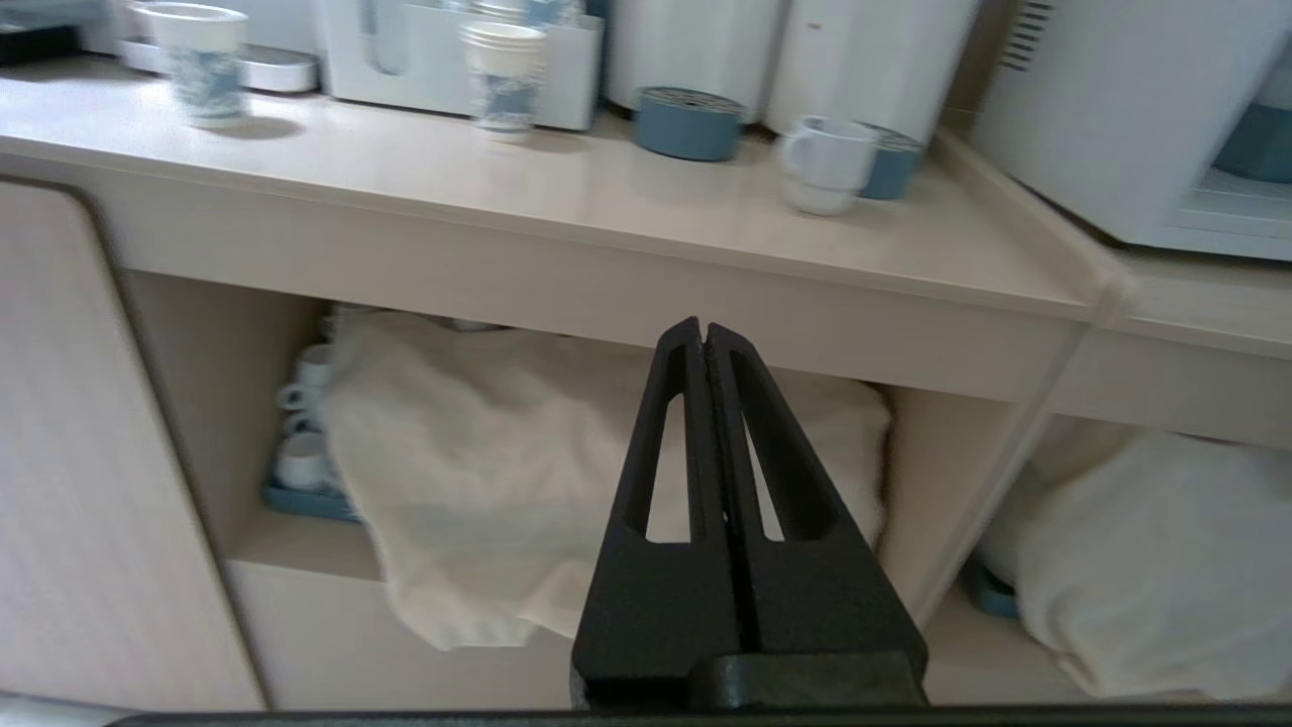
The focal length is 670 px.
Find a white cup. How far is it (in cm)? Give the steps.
Location: (828, 147)
Endpoints: (779, 159), (869, 173)
Size in pixels = sqrt((869 - 779)^2 + (173 - 159)^2) = 91 px
Physical size: about 8.1 cm
Depth = focal length * physical size / size in pixels = 670 * 8.1 / 91 = 59.6 cm
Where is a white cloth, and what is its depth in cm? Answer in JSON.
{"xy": [477, 417], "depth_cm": 79.9}
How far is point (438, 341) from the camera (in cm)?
84.4
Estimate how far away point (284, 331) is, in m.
0.842
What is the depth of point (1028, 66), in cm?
77.2
